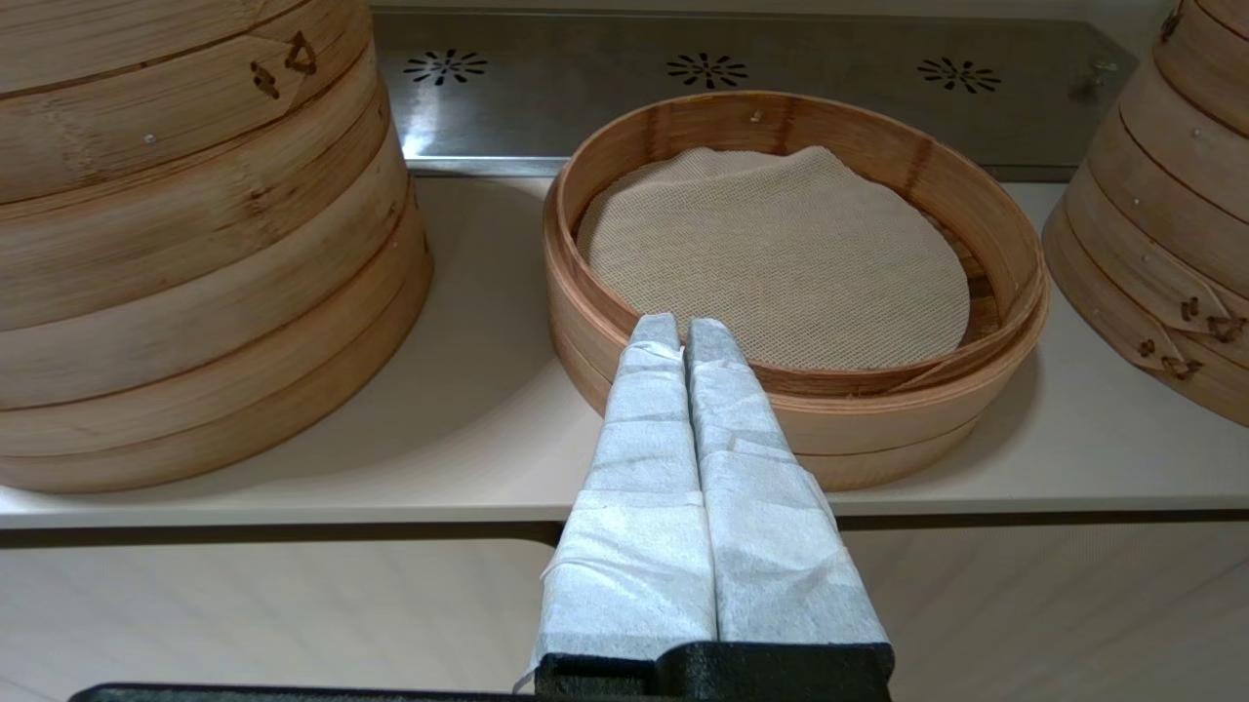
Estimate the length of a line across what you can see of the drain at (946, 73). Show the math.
Physical size ≈ 7.7 cm
Opposite edges: (917, 69), (1000, 81)
Size in the image = √((1000 − 917)² + (81 − 69)²) = 84 px
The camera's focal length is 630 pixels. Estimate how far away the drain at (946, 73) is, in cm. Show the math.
Distance from the camera = focal length × physical size / size in the image = 630 × 7.7 / 84 = 57.8 cm
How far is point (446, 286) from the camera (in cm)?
41.0
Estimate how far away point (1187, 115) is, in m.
0.325
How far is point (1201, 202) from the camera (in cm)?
31.8
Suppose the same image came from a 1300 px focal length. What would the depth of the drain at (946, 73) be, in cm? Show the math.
Distance from the camera = focal length × physical size / size in the image = 1300 × 7.7 / 84 = 119.2 cm
